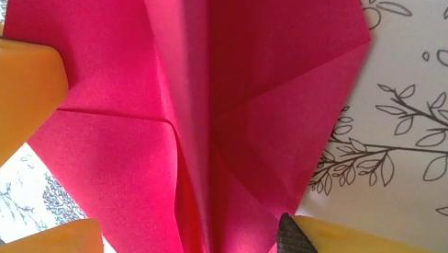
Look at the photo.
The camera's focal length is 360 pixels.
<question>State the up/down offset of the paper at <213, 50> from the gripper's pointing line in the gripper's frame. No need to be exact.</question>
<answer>Up 44 mm.</answer>
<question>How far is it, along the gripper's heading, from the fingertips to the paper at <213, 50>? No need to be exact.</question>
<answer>Around 17 mm.</answer>
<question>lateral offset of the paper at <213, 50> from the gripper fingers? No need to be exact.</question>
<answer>Right 5 mm.</answer>
